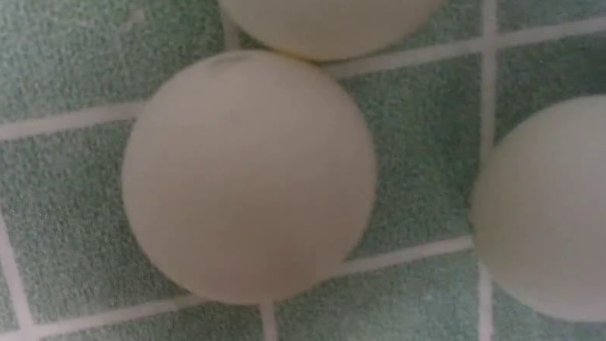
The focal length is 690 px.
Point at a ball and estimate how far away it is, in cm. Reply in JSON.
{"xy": [591, 197], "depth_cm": 11.0}
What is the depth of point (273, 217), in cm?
10.5
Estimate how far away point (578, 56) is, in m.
0.133
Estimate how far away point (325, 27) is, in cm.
10.0
